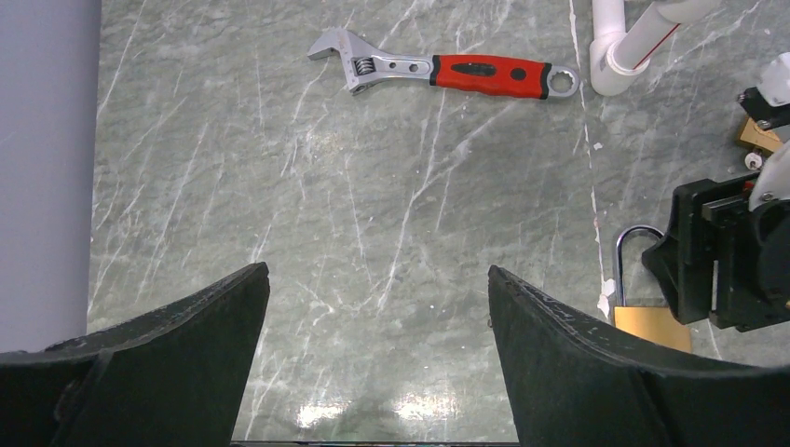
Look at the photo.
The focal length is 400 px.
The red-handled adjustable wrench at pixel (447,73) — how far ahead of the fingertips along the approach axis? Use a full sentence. The fingertips would draw level with the red-handled adjustable wrench at pixel (447,73) after a forward move of 0.265 m.
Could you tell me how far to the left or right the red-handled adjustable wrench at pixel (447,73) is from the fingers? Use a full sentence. With respect to the gripper tips, the lateral displacement of the red-handled adjustable wrench at pixel (447,73) is 0.053 m to the right.
